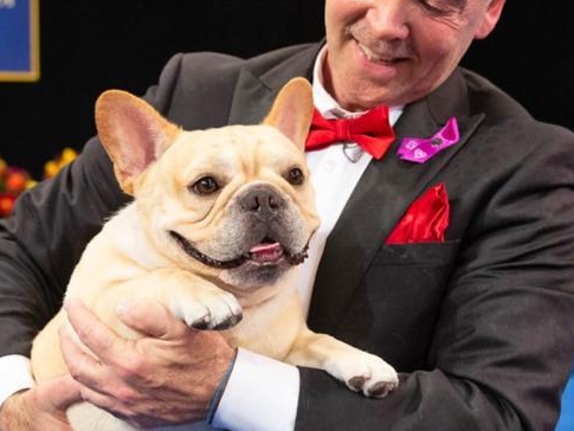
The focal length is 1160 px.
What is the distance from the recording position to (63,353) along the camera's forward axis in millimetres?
1332

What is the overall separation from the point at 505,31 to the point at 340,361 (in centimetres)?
699

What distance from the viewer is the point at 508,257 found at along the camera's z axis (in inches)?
53.9

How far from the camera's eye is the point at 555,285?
137 centimetres

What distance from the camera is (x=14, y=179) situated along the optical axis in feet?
16.1

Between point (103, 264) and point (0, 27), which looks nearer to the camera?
point (103, 264)

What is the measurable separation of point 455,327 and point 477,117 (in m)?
0.28

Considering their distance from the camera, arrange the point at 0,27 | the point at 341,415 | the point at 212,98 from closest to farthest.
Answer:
the point at 341,415, the point at 212,98, the point at 0,27

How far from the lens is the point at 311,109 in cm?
142

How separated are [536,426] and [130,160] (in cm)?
58

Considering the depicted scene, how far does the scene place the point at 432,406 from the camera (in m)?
1.23

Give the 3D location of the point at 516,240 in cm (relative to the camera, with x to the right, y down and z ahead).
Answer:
(27, 3, 138)

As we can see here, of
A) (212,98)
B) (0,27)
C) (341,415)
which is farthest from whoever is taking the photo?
(0,27)

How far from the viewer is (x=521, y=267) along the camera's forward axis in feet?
4.48

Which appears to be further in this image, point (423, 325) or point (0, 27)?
point (0, 27)

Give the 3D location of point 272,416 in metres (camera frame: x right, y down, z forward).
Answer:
(-0.02, 0.21, 1.22)

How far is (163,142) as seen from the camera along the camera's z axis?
1435 mm

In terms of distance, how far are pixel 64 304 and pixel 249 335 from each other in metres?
0.23

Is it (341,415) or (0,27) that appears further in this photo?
(0,27)

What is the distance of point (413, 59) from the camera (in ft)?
4.69

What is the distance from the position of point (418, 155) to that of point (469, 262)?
142 millimetres

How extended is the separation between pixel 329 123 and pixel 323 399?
0.41 m

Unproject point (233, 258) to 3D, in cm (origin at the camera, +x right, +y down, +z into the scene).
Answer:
(-6, 5, 129)
